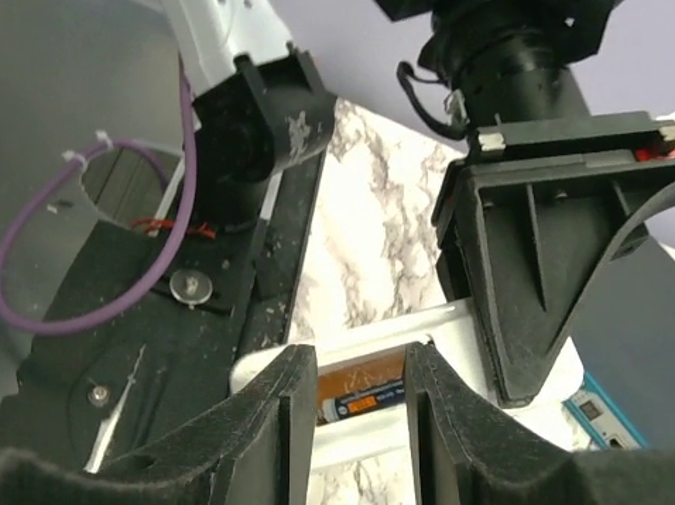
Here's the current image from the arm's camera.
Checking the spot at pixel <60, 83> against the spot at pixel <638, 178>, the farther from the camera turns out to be the spot at pixel <60, 83>.
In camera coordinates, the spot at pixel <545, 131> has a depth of two hundred eleven millimetres.
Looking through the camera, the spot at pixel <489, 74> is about two hundred forty-seven millimetres away.
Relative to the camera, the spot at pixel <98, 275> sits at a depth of three hundred ninety-seven millimetres.
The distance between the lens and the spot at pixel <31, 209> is four hundred three millimetres.
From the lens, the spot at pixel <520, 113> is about two hundred thirty-three millimetres away.
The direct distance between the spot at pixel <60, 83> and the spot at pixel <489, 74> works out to four hundred one millimetres.
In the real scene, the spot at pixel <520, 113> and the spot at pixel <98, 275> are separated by three hundred three millimetres, point to point.
